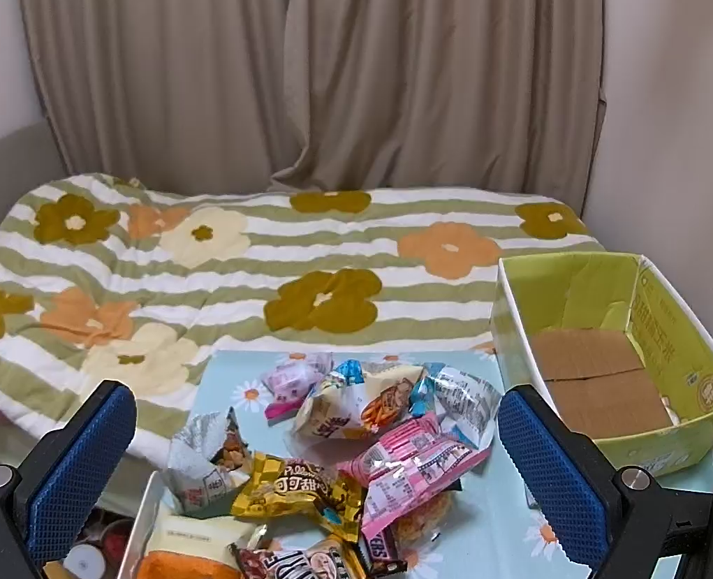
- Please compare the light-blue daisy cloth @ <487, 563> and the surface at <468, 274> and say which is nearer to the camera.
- the light-blue daisy cloth @ <487, 563>
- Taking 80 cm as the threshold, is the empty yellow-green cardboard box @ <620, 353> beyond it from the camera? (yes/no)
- no
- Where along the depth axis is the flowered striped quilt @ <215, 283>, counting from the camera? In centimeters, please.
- ~104.5 cm
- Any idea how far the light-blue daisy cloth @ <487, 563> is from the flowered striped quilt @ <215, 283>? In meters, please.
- ~0.898 m
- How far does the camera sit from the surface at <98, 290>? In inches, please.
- ~38.5 in
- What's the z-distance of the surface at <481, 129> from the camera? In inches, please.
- ~58.6 in
